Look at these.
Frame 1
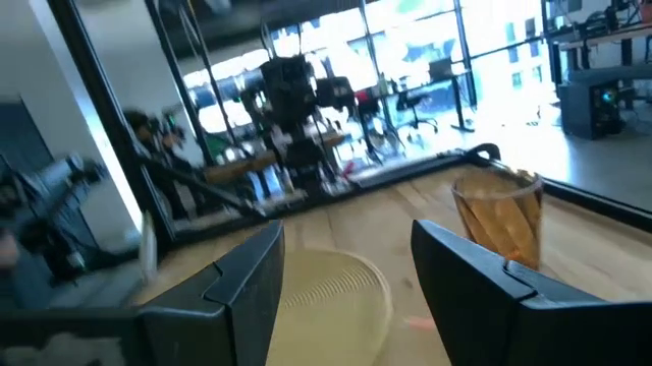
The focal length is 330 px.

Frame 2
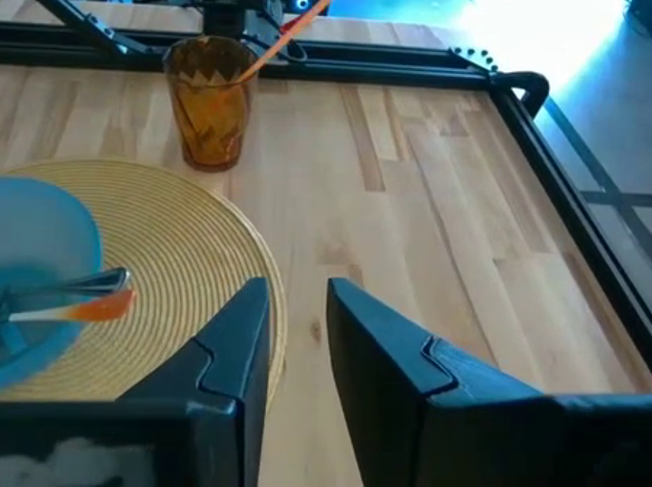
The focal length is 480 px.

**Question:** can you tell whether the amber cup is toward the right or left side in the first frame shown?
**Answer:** right

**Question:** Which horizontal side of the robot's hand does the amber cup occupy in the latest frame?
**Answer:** left

